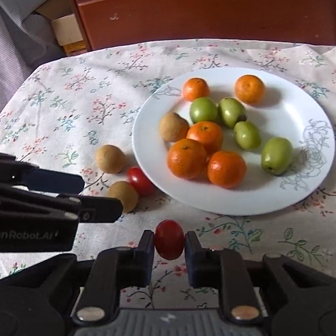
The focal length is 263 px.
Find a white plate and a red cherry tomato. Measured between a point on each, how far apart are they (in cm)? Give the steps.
White plate: pixel (304, 115), depth ~ 24.7 cm
Red cherry tomato: pixel (141, 180), depth ~ 22.5 cm
Gap across the image ~ 18.3 cm
Depth gap = 24.7 - 22.5 = 2.2 cm
Distance = sqrt(gap across the image**2 + depth gap**2) = sqrt(18.3**2 + 2.2**2) = 18.4 cm
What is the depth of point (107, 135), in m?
0.288
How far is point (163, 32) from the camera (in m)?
0.370
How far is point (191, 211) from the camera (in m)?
0.212
